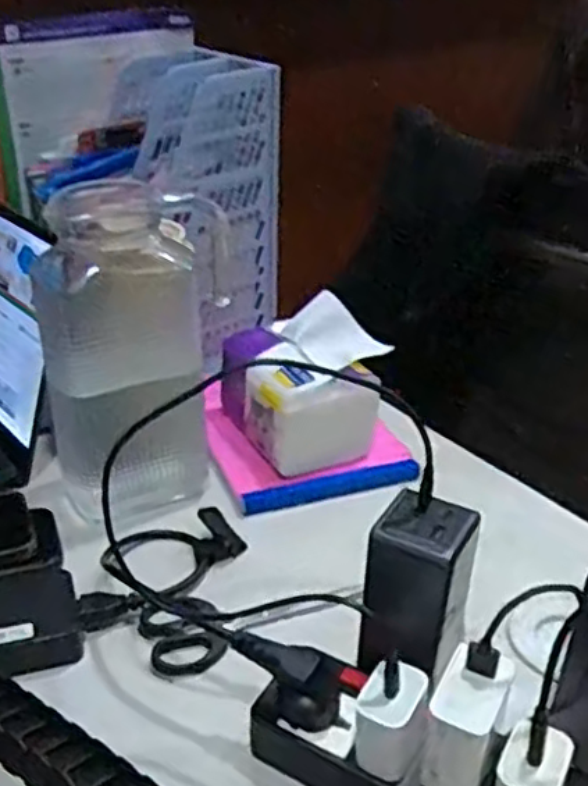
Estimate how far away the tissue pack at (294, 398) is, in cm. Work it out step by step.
Edge pixels: (393, 346), (278, 474)
Actual size ≈ 14.9 cm
Size in the image = √((393 - 278)² + (474 - 346)²) = 172 px
Focal length ≈ 820 px
Depth = focal length × actual size / size in the image = 820 × 14.9 / 172 = 71.0 cm
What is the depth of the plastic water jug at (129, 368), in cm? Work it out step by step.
Edge pixels: (109, 178), (124, 520)
Actual size ≈ 27.5 cm
Size in the image = √((124 - 109)² + (520 - 178)²) = 342 px
Depth = focal length × actual size / size in the image = 820 × 27.5 / 342 = 65.9 cm
